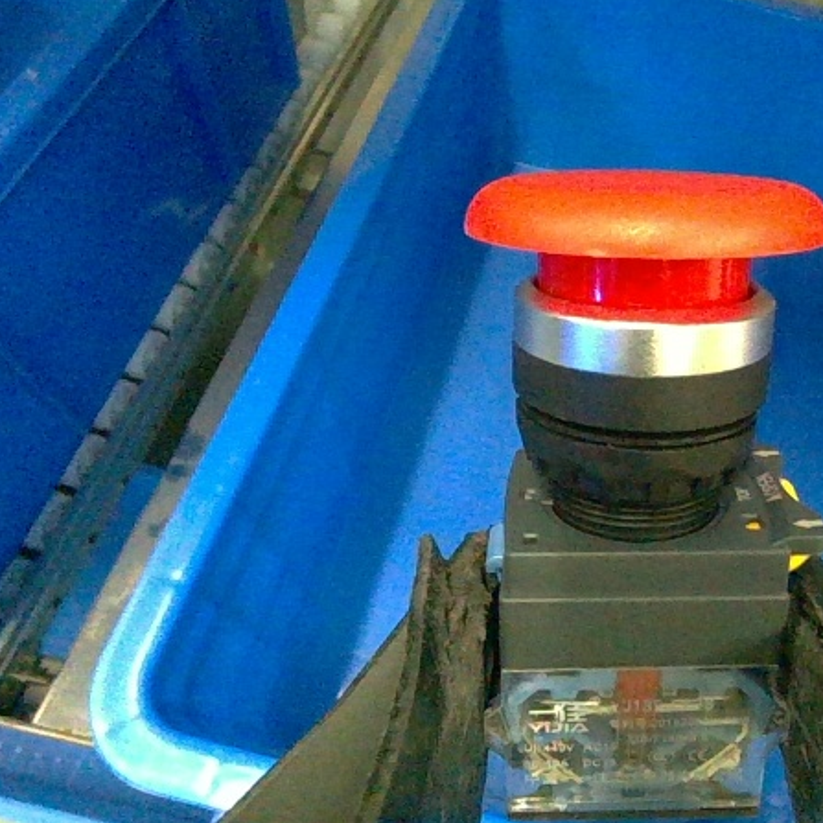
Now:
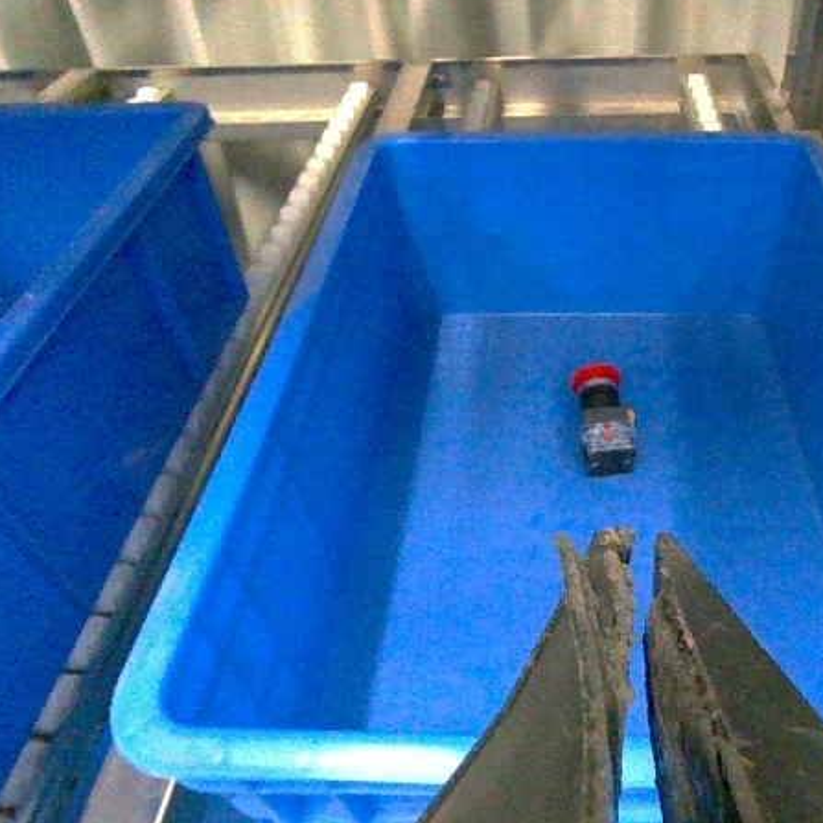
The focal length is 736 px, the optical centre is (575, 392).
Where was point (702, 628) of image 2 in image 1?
on the gripper
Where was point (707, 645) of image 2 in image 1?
on the gripper
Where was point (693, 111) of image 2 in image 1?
out of view
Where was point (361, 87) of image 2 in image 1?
out of view
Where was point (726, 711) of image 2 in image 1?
on the gripper
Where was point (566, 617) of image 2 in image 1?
on the gripper
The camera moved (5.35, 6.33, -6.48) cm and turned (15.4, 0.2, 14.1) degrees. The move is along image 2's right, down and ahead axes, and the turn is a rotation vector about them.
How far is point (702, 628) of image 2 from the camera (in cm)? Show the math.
In image 1: it moves with the camera, so can't triangulate
Depth ≈ 7.8 cm
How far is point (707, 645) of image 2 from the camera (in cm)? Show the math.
In image 1: it moves with the camera, so can't triangulate
Depth ≈ 7.5 cm
